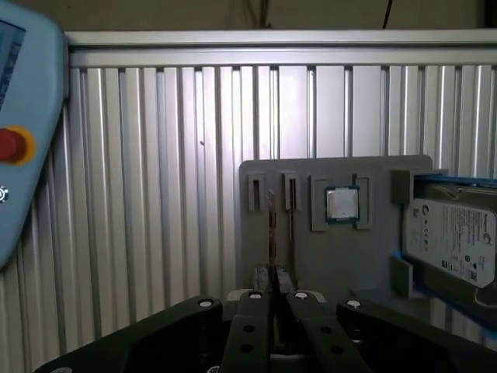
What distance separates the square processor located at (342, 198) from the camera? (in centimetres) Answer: I'd estimate 30.9 cm.
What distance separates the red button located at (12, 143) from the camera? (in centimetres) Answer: I'd estimate 26.7 cm.
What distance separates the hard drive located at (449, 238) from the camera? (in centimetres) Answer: I'd estimate 24.7 cm.
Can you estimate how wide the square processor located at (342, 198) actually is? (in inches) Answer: Roughly 1.3 in.
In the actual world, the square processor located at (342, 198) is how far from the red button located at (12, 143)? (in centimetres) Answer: ~30.9 cm
